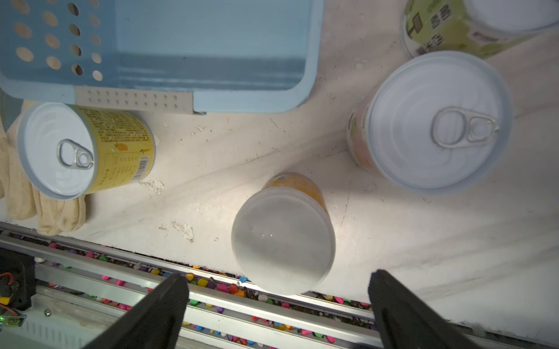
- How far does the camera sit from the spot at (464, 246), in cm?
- 17.4 centimetres
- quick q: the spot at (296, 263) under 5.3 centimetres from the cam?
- no
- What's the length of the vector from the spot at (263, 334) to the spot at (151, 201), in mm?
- 188 millimetres
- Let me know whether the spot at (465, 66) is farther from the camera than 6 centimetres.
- yes
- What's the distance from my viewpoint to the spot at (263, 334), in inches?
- 8.6 inches
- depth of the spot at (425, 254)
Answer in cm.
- 18.0 centimetres
